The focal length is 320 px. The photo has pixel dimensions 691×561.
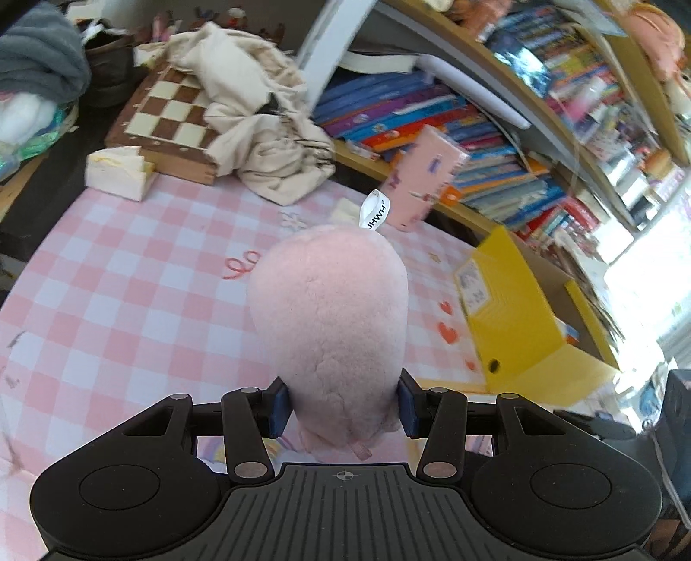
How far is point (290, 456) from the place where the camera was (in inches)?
8.24

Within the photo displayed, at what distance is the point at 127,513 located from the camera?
0.039 metres

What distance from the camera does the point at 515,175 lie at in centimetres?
60.5

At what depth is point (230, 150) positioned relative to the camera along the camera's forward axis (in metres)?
0.293

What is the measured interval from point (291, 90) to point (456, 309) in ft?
1.234

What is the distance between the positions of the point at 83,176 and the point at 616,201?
1017 mm

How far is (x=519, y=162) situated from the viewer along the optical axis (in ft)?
1.947

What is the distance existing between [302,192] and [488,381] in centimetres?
34.4

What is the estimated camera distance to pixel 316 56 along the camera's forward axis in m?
0.354

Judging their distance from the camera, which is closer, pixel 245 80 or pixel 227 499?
pixel 227 499

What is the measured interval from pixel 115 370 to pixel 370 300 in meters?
0.190

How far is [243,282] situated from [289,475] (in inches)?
9.88

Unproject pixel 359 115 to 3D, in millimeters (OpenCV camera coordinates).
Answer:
(24, -324, 507)

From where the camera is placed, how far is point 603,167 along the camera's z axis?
0.491m

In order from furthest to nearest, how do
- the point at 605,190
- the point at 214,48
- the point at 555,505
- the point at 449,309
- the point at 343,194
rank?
the point at 605,190, the point at 343,194, the point at 449,309, the point at 214,48, the point at 555,505

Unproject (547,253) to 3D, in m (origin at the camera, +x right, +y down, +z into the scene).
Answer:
(0.538, -0.118, 0.741)

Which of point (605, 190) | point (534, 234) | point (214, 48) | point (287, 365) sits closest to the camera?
point (287, 365)

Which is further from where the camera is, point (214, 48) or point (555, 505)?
point (214, 48)

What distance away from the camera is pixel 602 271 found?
0.740m

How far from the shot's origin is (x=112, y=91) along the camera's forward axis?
25.4 centimetres

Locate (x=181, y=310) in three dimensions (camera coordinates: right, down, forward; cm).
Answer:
(-13.4, 1.1, 23.8)

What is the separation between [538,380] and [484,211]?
46.1cm

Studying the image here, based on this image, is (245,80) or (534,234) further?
(534,234)
